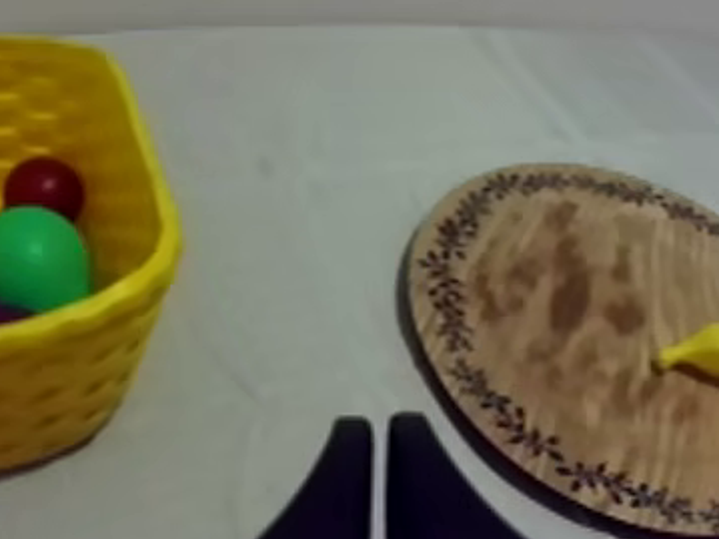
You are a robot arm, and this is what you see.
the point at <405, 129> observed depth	51.2 cm
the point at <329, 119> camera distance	51.2 cm
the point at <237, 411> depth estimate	33.7 cm
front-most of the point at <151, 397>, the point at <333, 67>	the point at <151, 397>
